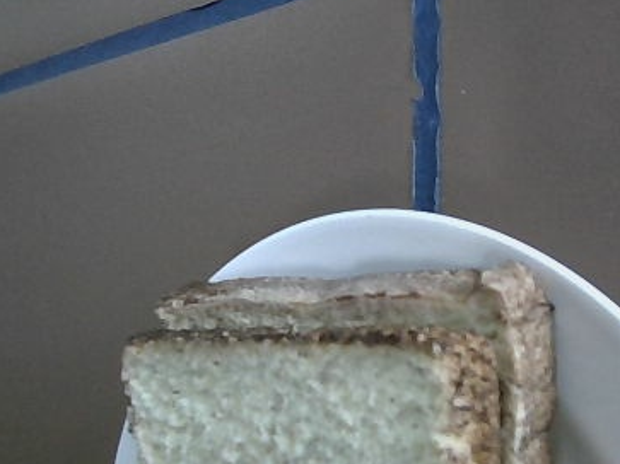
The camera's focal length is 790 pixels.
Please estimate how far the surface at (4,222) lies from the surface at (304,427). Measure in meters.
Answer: 0.261m
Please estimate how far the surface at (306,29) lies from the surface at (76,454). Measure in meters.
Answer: 0.197m
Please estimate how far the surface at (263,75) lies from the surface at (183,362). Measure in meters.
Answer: 0.123m
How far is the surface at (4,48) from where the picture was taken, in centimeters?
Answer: 40.4cm
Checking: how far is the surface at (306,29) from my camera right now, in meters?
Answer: 0.275m
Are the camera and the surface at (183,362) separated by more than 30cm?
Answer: Nope
